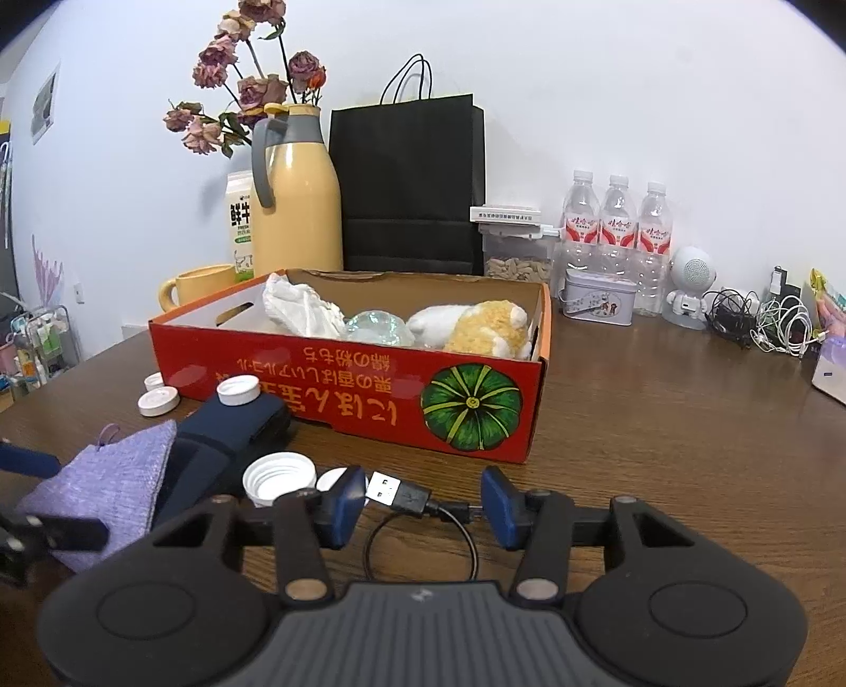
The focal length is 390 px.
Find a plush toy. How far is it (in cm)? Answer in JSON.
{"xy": [492, 327], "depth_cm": 30.1}
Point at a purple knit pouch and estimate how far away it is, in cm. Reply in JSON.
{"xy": [112, 483], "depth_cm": 15.8}
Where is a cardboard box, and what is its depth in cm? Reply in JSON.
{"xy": [412, 397], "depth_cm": 23.1}
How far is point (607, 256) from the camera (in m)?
0.548
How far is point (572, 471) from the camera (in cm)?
22.7
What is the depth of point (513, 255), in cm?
53.0
